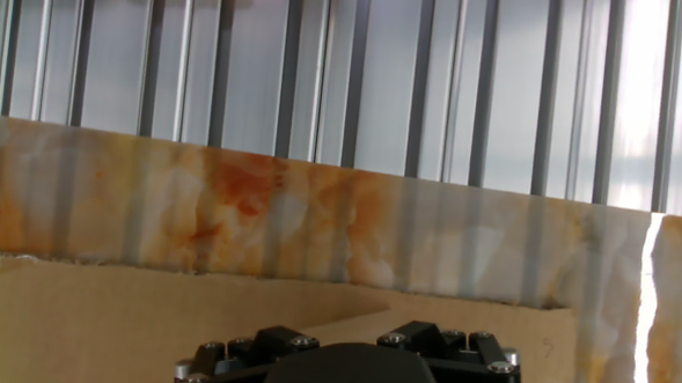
how far away is the surface at (x=114, y=324) from the camera in this shot
Use cm. Round it.
=> 30
How far away from the viewer does the surface at (x=31, y=14) sit, in cm? Round it.
=> 31
how far away is the surface at (x=114, y=324) from the surface at (x=169, y=302)
Use cm. Round it.
=> 3
The surface at (x=169, y=302) — depth, in cm? Round it.
=> 31
I'm wondering how far the surface at (x=591, y=183) is from the surface at (x=675, y=240). Use cm. Round it.
=> 7
How far away from the viewer does the surface at (x=591, y=183) sit, in cm? Round it.
=> 33
What's the distance from my viewpoint to the surface at (x=398, y=36), in cm? Round it.
=> 32
